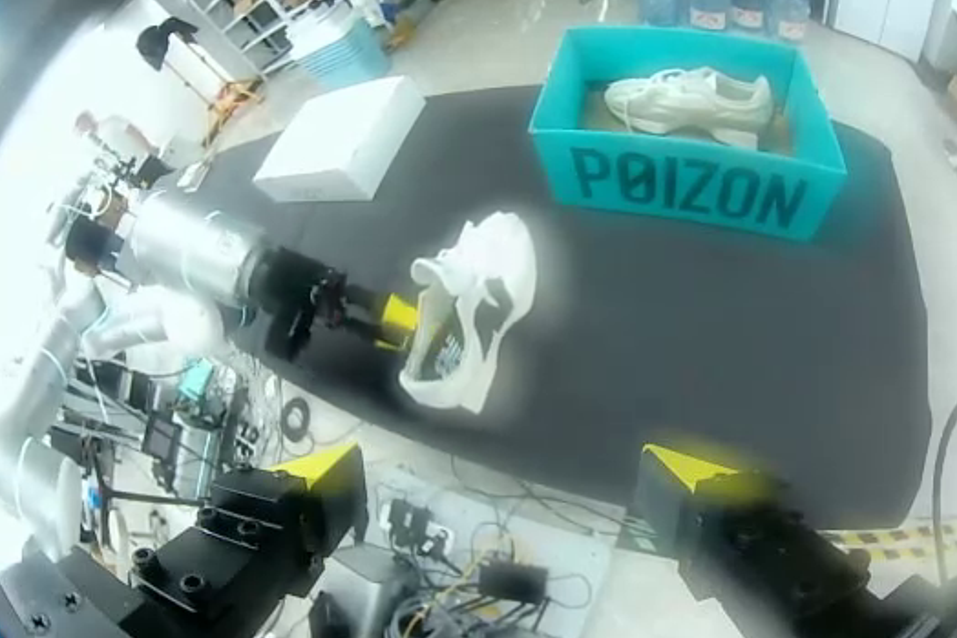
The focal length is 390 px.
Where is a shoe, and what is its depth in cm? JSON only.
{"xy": [479, 280], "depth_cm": 48.7}
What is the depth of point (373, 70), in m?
2.297
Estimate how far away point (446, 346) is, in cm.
50.2
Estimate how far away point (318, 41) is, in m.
1.960
